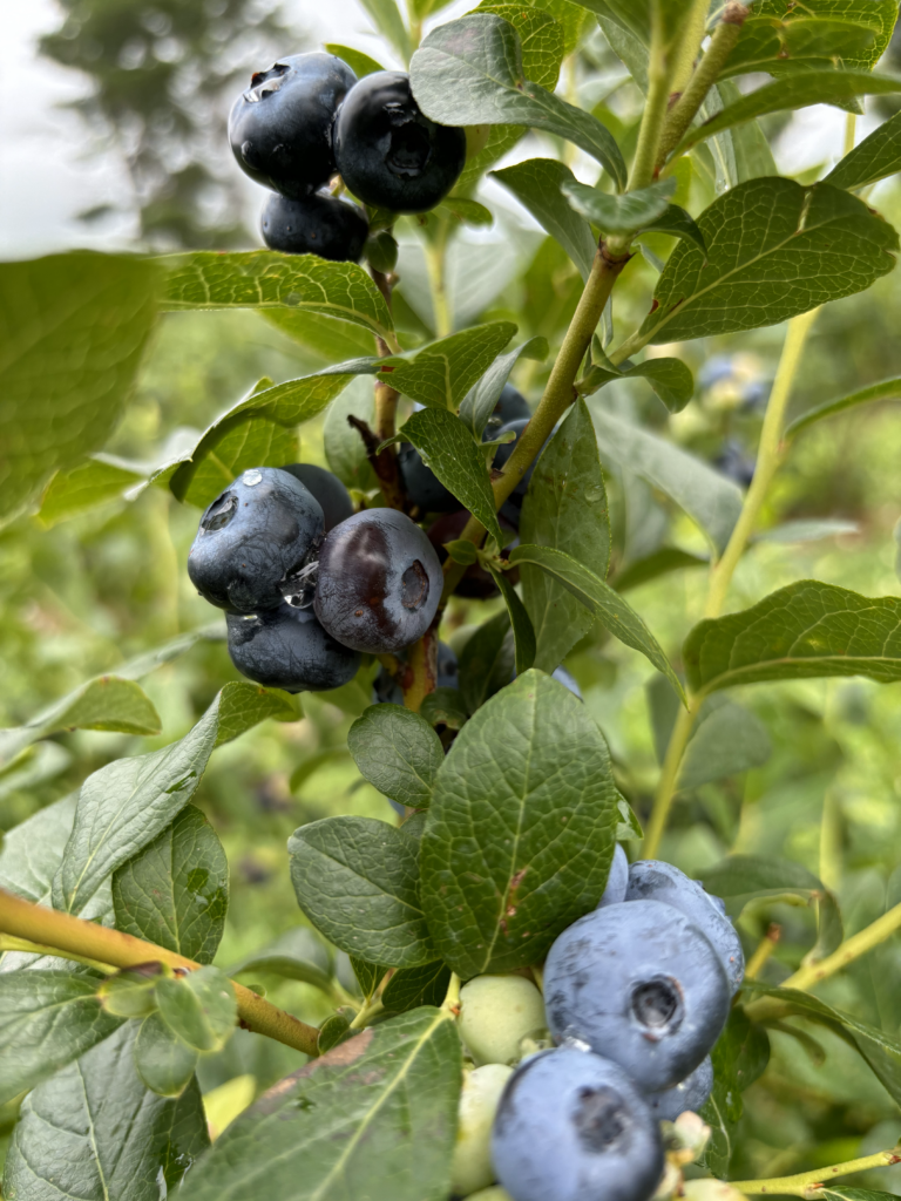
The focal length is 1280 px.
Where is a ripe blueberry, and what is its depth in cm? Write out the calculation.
Pixel: (638, 990)
Edge pixels: (566, 930), (708, 1050)
Span in the image = √((708 − 566)² + (1050 − 930)²) = 186 px
Physical span ≈ 1.6 cm
Distance = focal length × physical span / span in the image = 1280 × 1.6 / 186 = 11.0 cm
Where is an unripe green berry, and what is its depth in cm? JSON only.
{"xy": [499, 1016], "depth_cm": 11.8}
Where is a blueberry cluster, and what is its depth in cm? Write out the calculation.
Pixel: (310, 577)
Edge pixels: (197, 531), (428, 624)
Span in the image = √((428 − 197)² + (624 − 531)²) = 249 px
Physical span ≈ 2.6 cm
Distance = focal length × physical span / span in the image = 1280 × 2.6 / 249 = 13.4 cm
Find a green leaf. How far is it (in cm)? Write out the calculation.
Pixel: (517, 829)
Edge pixels: (478, 972), (554, 680)
Span in the image = √((554 − 478)² + (972 − 680)²) = 302 px
Physical span ≈ 2.8 cm
Distance = focal length × physical span / span in the image = 1280 × 2.8 / 302 = 11.9 cm
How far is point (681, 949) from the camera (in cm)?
11.0
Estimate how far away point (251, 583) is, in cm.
13.5
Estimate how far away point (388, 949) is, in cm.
12.3
